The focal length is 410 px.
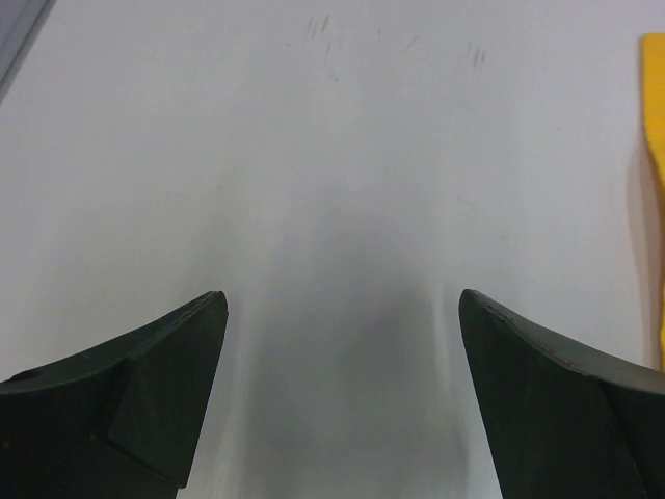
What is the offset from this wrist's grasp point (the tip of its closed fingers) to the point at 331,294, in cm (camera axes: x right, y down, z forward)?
(-0.4, 0.0, 2.8)

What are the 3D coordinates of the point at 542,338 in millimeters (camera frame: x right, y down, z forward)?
(49, 21, 97)

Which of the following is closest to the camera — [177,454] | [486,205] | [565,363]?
[565,363]

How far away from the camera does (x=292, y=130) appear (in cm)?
20.9

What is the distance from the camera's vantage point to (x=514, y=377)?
10.1 cm

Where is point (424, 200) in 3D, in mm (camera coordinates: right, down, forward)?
(41, -24, 191)

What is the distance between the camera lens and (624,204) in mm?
186

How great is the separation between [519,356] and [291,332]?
0.098 meters

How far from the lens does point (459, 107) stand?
209 mm

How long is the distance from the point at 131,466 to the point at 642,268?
0.662 feet

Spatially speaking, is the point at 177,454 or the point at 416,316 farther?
the point at 416,316

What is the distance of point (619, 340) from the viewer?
16.5cm

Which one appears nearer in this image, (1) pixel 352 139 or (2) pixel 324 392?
(2) pixel 324 392

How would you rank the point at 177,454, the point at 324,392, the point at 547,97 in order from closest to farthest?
1. the point at 177,454
2. the point at 324,392
3. the point at 547,97

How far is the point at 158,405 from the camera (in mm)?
97

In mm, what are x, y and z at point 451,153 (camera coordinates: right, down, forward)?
(56, -48, 200)

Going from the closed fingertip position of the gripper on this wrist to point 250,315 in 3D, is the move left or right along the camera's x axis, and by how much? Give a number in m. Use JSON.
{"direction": "left", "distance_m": 0.038}

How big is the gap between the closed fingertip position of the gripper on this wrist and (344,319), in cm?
2.6

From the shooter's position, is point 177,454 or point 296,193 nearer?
point 177,454

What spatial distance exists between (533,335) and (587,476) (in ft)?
0.108

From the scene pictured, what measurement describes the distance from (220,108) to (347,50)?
78 millimetres

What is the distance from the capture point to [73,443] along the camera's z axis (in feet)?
0.221

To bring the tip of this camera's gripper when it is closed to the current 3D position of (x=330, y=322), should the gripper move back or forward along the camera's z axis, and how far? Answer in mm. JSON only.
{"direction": "forward", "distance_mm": 23}

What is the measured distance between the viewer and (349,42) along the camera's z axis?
0.749ft

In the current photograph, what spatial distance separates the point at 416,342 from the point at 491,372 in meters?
0.054

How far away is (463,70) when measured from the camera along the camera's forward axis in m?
0.218

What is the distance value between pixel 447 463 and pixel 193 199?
16.0 cm
